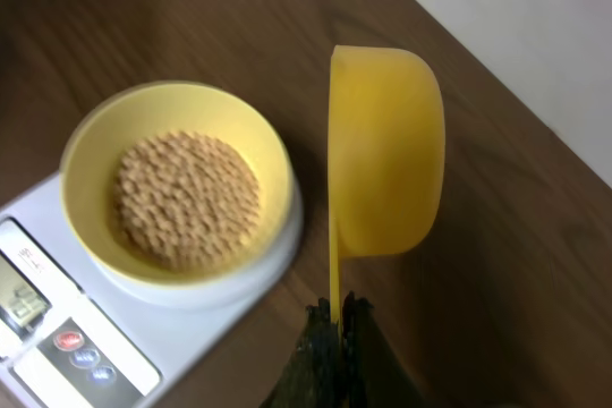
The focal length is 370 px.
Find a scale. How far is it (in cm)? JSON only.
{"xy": [85, 347], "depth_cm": 22.2}
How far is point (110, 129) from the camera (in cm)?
20.9
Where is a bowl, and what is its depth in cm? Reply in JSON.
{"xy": [158, 108], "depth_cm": 22.3}
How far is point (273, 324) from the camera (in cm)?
27.3
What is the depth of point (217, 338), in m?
0.24
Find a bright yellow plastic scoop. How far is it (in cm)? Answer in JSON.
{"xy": [384, 101], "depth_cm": 9.6}
